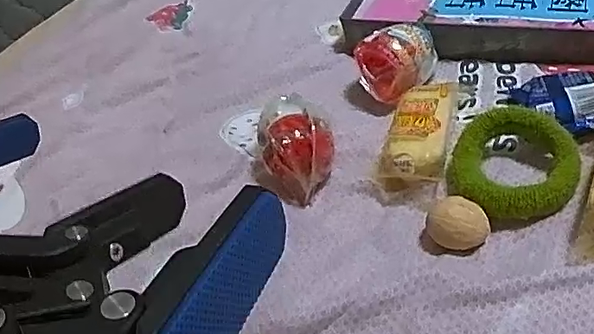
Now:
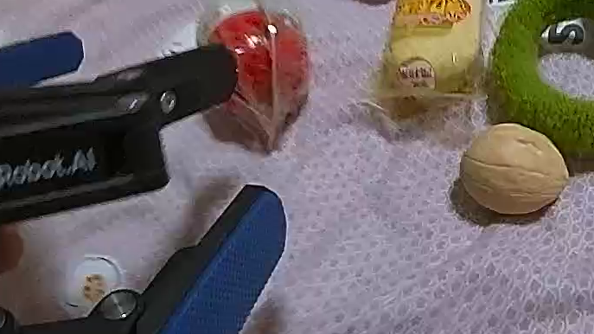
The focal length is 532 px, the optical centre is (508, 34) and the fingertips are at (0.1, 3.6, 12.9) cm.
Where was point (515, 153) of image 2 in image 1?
[456, 212]
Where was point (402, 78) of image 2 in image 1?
[394, 165]
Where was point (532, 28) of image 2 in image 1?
[478, 140]
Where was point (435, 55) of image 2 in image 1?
[415, 153]
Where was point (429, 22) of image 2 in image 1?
[413, 131]
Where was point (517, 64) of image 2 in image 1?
[467, 162]
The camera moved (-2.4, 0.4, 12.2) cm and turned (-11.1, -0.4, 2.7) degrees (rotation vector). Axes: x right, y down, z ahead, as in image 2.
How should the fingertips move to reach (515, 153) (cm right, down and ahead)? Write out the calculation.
Same point in image 1: (456, 212)
Lens distortion: too large to triangulate
Depth ≈ 16.6 cm
Right of the camera = (x − centre x) × depth / focal length = (515 − 508) × 16.6 / 532 = 0.2 cm
Down from the camera = (y − centre y) × depth / focal length = (153 − 34) × 16.6 / 532 = 3.7 cm
From the fingertips = (right, down, depth) − fingertips = (0.2, 3.7, 16.6) − (0.1, 3.6, 12.9) = (0.1, 0.1, 3.7) cm
If I closed now, would that point be between the fingertips? no
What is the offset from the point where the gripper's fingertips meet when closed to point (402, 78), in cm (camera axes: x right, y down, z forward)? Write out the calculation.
Same point in image 1: (394, 165)
Lens distortion: too large to triangulate
Depth ≈ 19.9 cm
Right of the camera = (x − centre x) × depth / focal length = (402 − 508) × 19.9 / 532 = -4.0 cm
Down from the camera = (y − centre y) × depth / focal length = (78 − 34) × 19.9 / 532 = 1.6 cm
From the fingertips = (right, down, depth) − fingertips = (-4.0, 1.6, 19.9) − (0.1, 3.6, 12.9) = (-4.1, -2.0, 7.0) cm
If I closed now, would that point be between the fingertips? no
